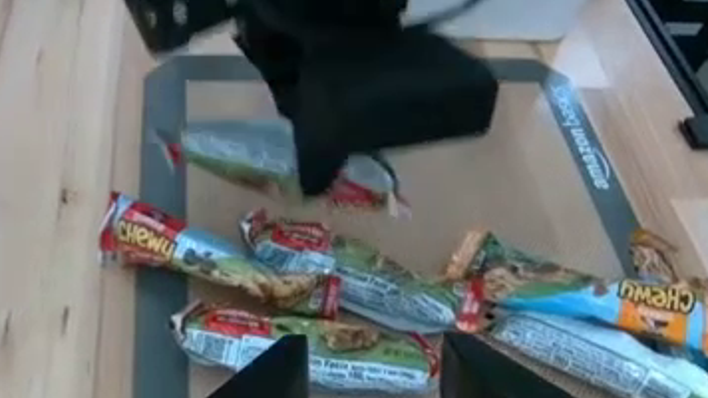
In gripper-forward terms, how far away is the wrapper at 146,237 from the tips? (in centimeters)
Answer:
Roughly 19.7 cm.
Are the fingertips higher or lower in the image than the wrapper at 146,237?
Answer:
Lower.
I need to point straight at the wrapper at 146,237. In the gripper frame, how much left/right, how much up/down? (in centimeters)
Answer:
9.5 cm left; 4.3 cm down.
